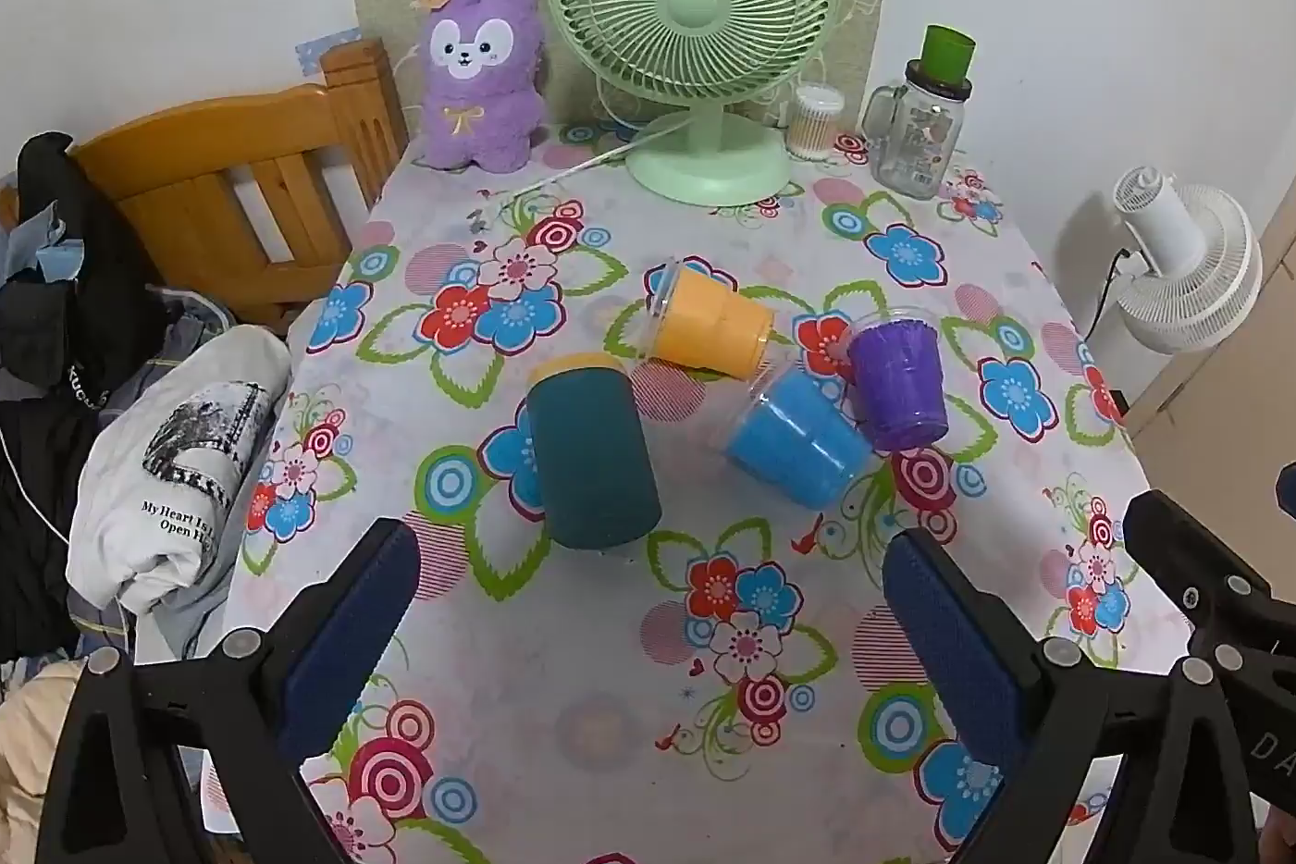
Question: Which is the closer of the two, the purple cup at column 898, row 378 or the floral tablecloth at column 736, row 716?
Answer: the floral tablecloth

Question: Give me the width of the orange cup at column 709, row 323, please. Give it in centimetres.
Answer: about 7.4 centimetres

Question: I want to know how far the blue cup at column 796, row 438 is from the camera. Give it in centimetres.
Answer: about 31.3 centimetres

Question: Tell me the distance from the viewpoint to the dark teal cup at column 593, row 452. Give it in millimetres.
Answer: about 311 millimetres

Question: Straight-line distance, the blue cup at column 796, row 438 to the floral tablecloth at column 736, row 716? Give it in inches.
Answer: about 6.4 inches

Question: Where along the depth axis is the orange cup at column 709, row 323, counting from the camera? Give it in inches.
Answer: about 14.4 inches

